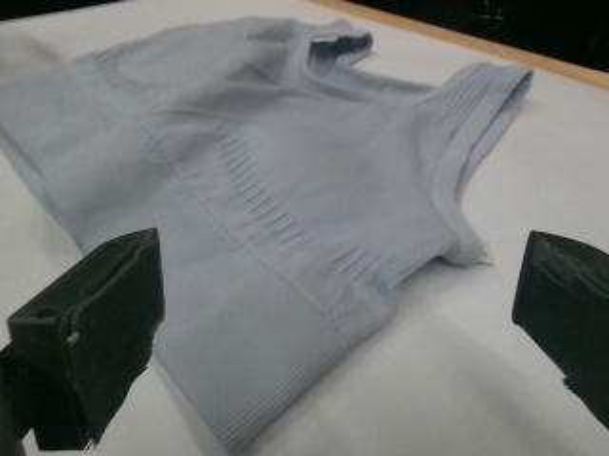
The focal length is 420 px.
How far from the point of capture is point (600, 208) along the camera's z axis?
0.757 feet

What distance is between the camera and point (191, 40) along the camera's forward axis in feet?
1.04

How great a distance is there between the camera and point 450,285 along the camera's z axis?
18.8cm

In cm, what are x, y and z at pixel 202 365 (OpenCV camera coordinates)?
(-3.7, 5.1, 15.1)

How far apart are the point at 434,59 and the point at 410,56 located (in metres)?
0.02

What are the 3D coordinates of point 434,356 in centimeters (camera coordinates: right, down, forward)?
(5.1, 5.0, 16.2)

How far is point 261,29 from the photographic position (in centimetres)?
31.9

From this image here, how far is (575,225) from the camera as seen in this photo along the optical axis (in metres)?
0.22

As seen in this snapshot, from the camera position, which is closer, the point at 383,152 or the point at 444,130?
the point at 383,152

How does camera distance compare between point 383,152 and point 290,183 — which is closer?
point 290,183

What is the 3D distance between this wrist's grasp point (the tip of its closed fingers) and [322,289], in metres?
0.06

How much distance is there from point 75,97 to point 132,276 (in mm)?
255

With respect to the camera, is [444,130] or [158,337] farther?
[444,130]

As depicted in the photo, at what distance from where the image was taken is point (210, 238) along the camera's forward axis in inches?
7.47

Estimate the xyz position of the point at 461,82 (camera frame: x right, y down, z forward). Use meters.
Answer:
(0.117, -0.109, 0.310)

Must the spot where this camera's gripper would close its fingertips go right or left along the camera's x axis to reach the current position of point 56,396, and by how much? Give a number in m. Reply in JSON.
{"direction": "left", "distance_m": 0.043}

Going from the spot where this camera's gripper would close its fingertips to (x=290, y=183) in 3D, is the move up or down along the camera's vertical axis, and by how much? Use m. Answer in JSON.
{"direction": "up", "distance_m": 0.030}

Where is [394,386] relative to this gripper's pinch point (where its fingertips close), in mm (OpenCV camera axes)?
(27, 52, 40)

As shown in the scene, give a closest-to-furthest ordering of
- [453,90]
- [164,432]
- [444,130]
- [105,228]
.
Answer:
[164,432] < [105,228] < [444,130] < [453,90]

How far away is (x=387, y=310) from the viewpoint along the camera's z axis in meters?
0.17

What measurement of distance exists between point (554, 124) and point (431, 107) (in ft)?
0.31

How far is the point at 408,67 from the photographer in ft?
1.23

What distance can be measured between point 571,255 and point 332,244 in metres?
0.12

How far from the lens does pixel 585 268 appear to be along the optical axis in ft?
0.24

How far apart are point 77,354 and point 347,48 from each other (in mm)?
371

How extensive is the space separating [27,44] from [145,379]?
0.42m

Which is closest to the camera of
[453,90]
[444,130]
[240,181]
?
[240,181]
